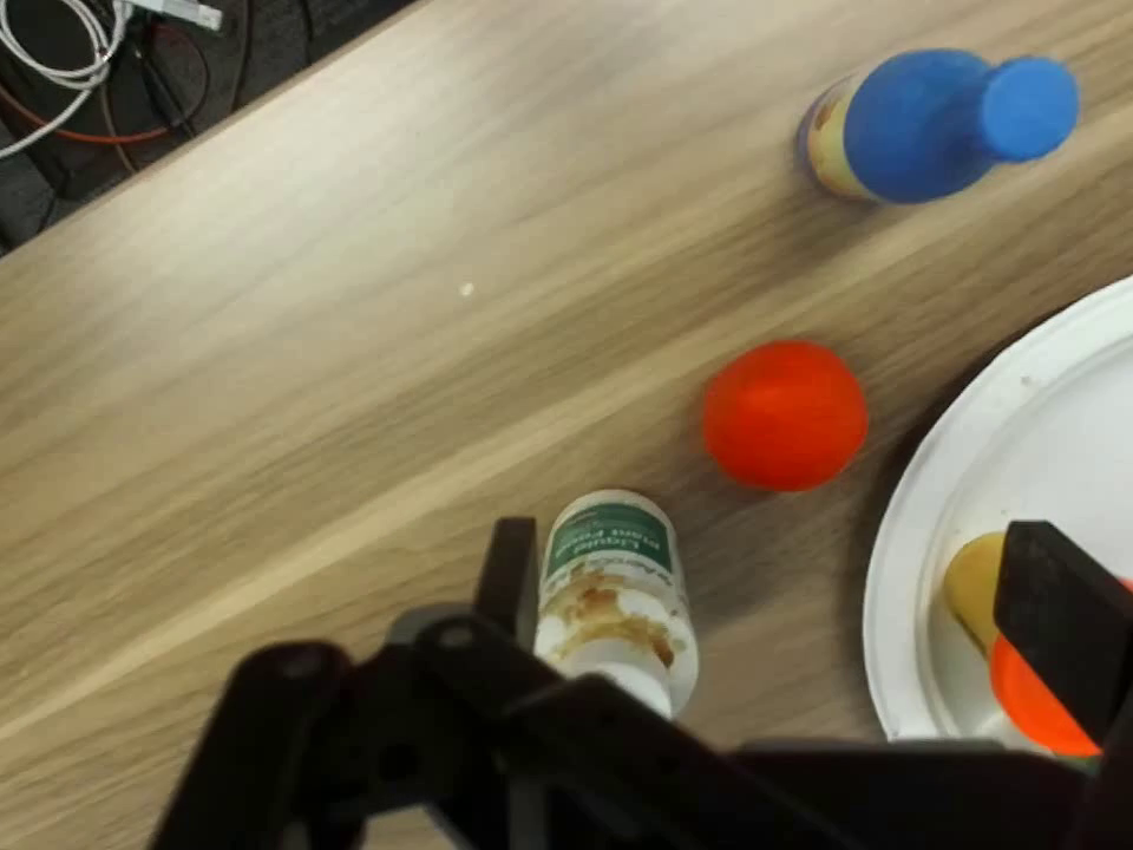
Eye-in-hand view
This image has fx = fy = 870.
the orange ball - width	4.4 centimeters
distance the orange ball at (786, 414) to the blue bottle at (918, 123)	7.9 centimeters
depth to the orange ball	22.4 centimeters
